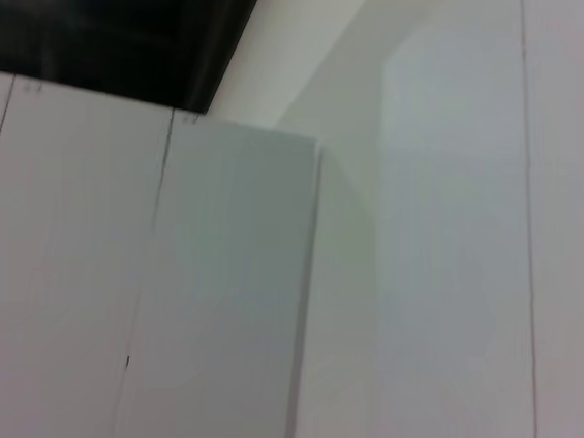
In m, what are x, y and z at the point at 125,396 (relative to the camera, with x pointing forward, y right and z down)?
(1.334, -0.349, 0.373)

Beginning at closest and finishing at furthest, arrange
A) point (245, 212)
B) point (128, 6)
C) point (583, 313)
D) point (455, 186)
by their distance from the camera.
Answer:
1. point (583, 313)
2. point (455, 186)
3. point (245, 212)
4. point (128, 6)

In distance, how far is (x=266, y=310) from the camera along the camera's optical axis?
1436mm

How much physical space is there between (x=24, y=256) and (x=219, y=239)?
41.7cm

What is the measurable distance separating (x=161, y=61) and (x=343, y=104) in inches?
99.58

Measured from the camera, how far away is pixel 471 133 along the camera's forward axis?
86.8cm

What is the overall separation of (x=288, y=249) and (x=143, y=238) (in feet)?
1.101

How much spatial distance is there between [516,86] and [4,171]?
43.64 inches

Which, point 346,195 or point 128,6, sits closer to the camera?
point 346,195

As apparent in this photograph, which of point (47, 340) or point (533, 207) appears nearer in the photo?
point (533, 207)

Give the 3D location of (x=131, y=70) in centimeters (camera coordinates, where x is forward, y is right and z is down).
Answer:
(377.6, -95.1, -88.3)

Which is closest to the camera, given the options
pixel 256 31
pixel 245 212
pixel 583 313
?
pixel 583 313

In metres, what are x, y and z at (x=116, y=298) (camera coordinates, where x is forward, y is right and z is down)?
(1.387, -0.384, 0.173)

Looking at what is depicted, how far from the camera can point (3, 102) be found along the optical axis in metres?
1.451

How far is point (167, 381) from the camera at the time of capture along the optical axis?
1.357m

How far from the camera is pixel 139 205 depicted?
1.455 metres

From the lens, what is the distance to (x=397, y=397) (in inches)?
36.39

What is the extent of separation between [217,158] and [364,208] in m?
0.459

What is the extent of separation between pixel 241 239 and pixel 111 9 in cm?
240.2

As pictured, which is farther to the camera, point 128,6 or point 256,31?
point 128,6

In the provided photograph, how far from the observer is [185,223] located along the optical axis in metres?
1.463

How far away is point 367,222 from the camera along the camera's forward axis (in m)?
1.188

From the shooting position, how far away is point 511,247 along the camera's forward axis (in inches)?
29.36
